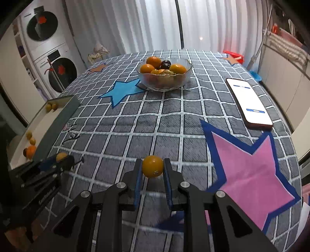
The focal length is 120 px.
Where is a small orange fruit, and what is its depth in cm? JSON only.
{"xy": [152, 166], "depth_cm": 10.6}
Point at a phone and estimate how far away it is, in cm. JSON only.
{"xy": [249, 103], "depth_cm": 17.8}
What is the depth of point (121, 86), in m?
0.294
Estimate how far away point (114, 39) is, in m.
1.210
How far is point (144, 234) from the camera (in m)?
0.096
